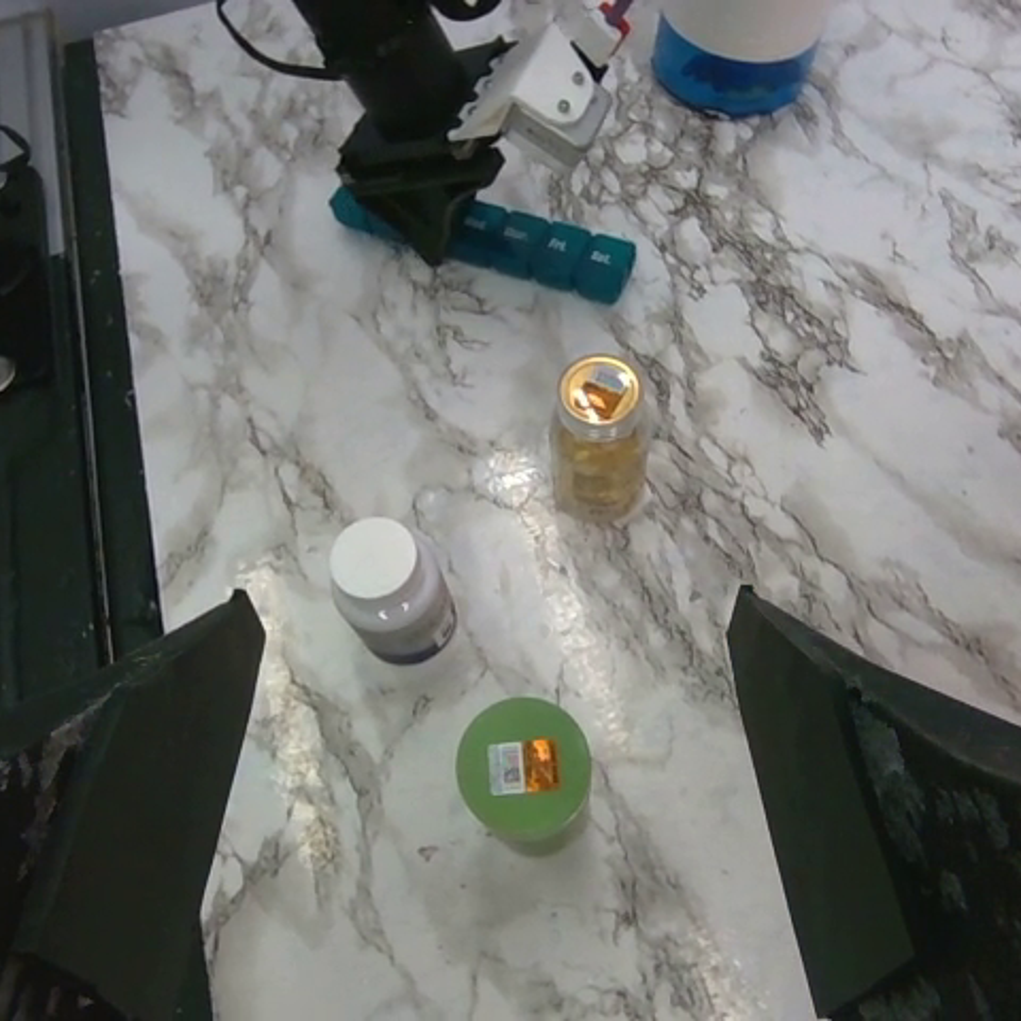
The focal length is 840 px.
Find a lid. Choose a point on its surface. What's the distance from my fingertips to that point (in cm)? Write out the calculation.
Where the fingertips would meet: pixel (490, 625), depth ≈ 14.9 cm
Lid: pixel (375, 554), depth ≈ 36.2 cm
Forward = object depth - fingertip depth = 36.2 - 14.9 = 21.3 cm
Right of the fingertips ≈ -5.8 cm
Down from the fingertips ≈ -0.3 cm
Straight-line distance = √(forward² + right² + down²) = √(21.3² + (-5.8)² + (-0.3)²) = 22.1 cm
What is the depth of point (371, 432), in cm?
49.2
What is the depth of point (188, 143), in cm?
61.2
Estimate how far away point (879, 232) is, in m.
0.534
